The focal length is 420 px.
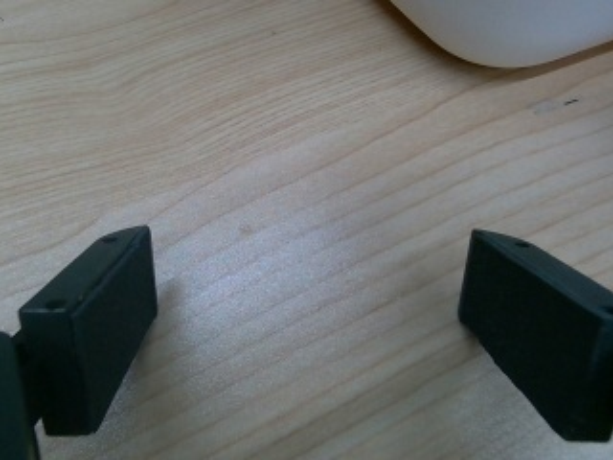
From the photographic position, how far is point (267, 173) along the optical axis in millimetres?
124

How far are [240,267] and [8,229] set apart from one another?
6.6cm

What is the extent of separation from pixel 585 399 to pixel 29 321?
0.082m

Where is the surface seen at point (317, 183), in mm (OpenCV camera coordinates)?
(3, -14, 124)

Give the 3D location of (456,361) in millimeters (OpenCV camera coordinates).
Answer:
(36, 31, 103)

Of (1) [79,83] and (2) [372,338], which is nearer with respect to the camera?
(2) [372,338]

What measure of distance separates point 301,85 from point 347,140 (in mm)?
28

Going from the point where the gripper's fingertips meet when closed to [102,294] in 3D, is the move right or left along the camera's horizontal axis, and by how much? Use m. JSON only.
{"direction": "left", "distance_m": 0.032}

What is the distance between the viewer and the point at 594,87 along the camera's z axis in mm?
152

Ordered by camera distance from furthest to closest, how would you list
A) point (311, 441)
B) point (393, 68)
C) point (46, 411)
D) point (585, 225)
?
point (393, 68)
point (585, 225)
point (311, 441)
point (46, 411)

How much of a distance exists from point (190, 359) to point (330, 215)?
0.054 m

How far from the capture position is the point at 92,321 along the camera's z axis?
0.062 m

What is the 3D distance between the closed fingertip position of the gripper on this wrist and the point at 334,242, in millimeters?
9

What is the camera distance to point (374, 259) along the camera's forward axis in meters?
0.114

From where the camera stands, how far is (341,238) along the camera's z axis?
116 mm

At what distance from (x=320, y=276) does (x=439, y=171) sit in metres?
0.051

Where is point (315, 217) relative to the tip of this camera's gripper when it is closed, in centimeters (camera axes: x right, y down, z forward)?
(0.3, -1.1, 0.4)

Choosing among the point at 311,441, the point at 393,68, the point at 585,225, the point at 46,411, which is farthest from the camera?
the point at 393,68

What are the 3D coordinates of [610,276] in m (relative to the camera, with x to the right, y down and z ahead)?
(0.080, 0.012, 0.117)

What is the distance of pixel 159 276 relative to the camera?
10.6 cm

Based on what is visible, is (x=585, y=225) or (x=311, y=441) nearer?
(x=311, y=441)

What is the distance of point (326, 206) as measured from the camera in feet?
0.395

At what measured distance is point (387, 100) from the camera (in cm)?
14.2

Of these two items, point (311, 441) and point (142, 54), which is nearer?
point (311, 441)

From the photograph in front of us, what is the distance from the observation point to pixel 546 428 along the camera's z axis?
0.319ft

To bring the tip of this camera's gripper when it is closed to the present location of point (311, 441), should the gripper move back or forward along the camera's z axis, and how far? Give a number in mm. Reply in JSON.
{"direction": "back", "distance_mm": 22}
